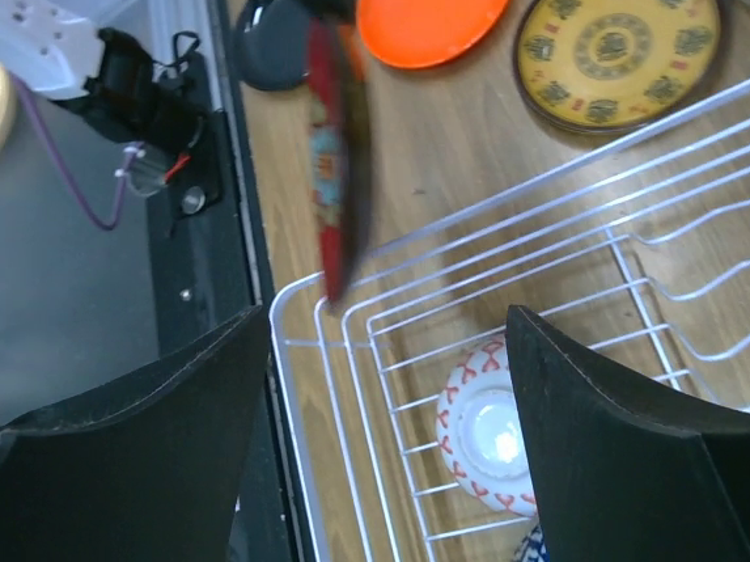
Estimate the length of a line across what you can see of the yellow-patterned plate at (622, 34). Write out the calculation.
Physical span ≈ 14.7 cm
Opposite edges: (516, 39), (724, 39)
Span in pixels = 724 − 516 = 208 px
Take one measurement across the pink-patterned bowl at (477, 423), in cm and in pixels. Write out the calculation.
Physical span ≈ 8.8 cm
Opposite edges: (464, 356), (493, 508)
Span in pixels = √((493 − 464)² + (508 − 356)²) = 155 px
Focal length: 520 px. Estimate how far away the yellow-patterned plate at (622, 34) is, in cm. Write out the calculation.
Depth = focal length × physical span ÷ span in pixels = 520 × 14.7 ÷ 208 = 36.8 cm
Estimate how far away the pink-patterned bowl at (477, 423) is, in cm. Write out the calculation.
Depth = focal length × physical span ÷ span in pixels = 520 × 8.8 ÷ 155 = 29.5 cm
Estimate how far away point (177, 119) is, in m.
0.53
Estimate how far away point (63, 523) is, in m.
0.06
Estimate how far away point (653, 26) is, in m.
0.38
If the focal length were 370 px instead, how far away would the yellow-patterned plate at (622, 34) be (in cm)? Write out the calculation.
Depth = focal length × physical span ÷ span in pixels = 370 × 14.7 ÷ 208 = 26.1 cm
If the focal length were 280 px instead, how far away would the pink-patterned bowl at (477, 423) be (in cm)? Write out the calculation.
Depth = focal length × physical span ÷ span in pixels = 280 × 8.8 ÷ 155 = 15.9 cm
